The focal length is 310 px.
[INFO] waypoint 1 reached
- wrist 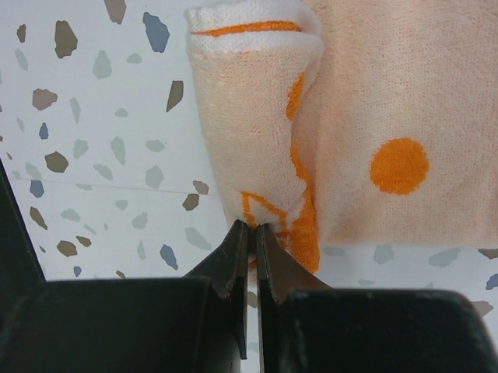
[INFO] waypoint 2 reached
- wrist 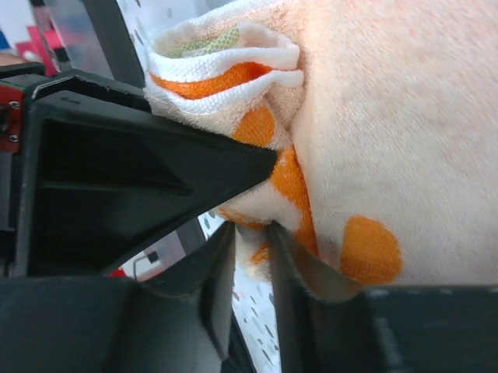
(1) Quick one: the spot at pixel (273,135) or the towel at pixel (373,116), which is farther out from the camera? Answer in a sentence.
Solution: The farther one is the spot at pixel (273,135).
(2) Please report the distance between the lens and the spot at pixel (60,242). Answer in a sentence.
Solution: The spot at pixel (60,242) sits about 4.3 inches away.
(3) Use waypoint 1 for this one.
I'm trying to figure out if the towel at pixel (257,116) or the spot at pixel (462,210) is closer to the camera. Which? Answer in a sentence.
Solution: The towel at pixel (257,116) is closer.
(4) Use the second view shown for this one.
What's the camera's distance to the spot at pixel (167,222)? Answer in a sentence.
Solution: It's about 4.7 inches away.
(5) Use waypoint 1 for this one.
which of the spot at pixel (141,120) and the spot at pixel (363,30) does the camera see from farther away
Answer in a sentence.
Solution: The spot at pixel (141,120) is farther.
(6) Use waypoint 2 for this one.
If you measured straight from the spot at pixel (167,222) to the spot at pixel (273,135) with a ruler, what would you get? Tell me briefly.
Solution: Roughly 2.1 inches.
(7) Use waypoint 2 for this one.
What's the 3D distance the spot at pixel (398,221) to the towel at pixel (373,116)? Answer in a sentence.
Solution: It comes to 1.4 inches.
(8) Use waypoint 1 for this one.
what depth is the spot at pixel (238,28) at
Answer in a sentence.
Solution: That's 3.8 inches.
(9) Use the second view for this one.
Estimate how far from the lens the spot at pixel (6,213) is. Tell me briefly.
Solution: 3.9 inches.
